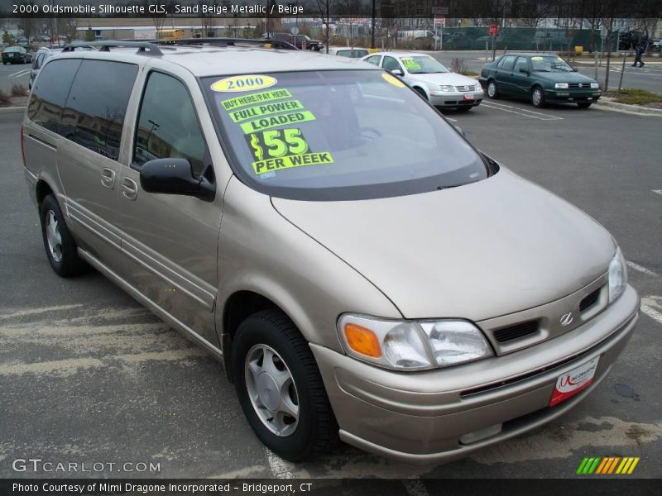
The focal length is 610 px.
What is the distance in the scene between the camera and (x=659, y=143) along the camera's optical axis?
1161 centimetres

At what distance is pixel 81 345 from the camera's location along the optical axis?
4.00 metres

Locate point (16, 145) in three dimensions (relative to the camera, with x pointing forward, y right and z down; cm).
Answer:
(1163, -597, -195)

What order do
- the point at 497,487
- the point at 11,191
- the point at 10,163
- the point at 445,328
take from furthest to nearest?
the point at 10,163 → the point at 11,191 → the point at 497,487 → the point at 445,328

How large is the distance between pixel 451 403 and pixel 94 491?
165 centimetres

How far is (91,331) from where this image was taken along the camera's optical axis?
420 cm

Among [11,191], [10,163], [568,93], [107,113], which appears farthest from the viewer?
[568,93]

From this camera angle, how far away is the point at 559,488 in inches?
106

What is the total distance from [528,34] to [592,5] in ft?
90.2

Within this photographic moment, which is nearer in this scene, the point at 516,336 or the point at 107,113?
the point at 516,336

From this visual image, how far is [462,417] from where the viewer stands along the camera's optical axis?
88.7 inches

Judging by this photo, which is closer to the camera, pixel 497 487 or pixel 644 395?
pixel 497 487

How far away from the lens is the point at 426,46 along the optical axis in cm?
5562

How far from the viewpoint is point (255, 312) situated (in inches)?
113

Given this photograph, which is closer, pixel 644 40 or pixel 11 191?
pixel 11 191

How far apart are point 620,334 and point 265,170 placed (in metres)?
1.80

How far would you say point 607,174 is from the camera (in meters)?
8.87

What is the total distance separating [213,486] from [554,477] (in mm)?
1532

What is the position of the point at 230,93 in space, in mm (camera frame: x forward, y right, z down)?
(3246, -532, -816)

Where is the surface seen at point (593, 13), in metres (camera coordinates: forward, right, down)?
(25.34, 10.84, -9.68)

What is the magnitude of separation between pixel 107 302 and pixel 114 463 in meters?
2.00

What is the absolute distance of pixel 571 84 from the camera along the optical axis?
1650 centimetres

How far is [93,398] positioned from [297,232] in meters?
1.69
